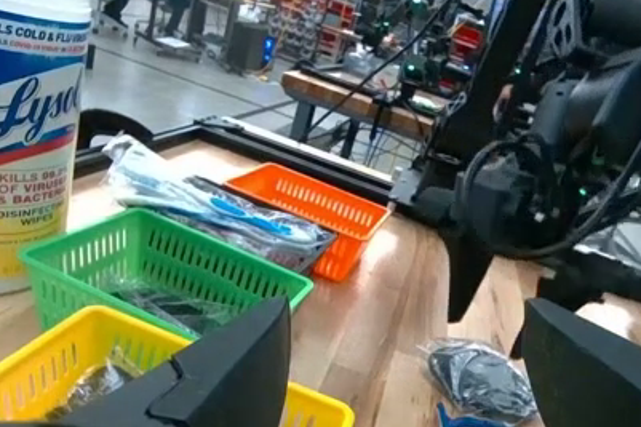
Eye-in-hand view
[request] Is the straight-line separation between the yellow tray at (21, 387) and the gripper's fingertips at most 0.4 metres?
[reply] Yes.
[request] For moving the yellow tray at (21, 387) to the green tray at (139, 245), state the direction in the image: up or down.
[reply] Up.
[request] So in this frame, is the gripper off to the left or the right of the green tray at (139, 245)?
[reply] Right.
[request] Is the gripper's fingertip position short of the green tray at (139, 245) after moving 0.1 metres forward?
[reply] Yes.
